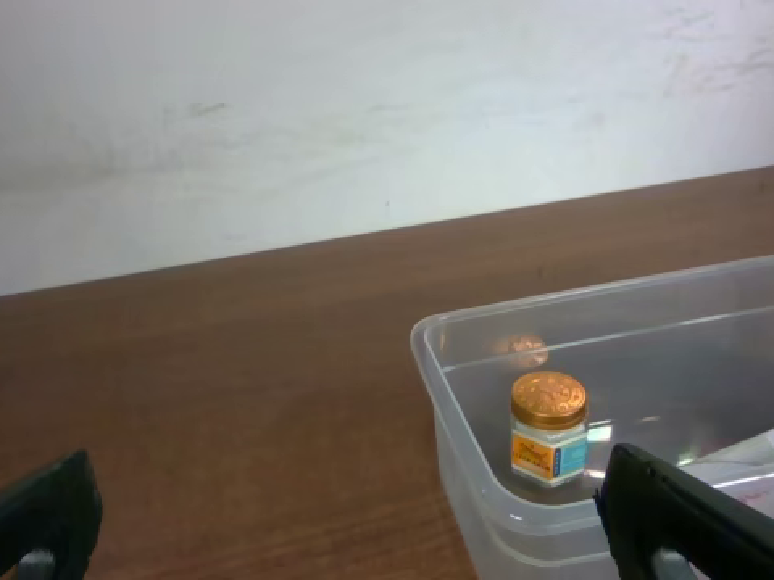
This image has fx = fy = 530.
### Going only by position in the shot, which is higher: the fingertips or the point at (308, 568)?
The fingertips

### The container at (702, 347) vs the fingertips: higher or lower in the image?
Higher

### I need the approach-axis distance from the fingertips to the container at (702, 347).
About 19.9 centimetres

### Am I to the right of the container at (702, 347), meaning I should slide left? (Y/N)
N

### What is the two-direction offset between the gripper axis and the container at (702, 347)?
21.2 centimetres right / 9.7 centimetres down

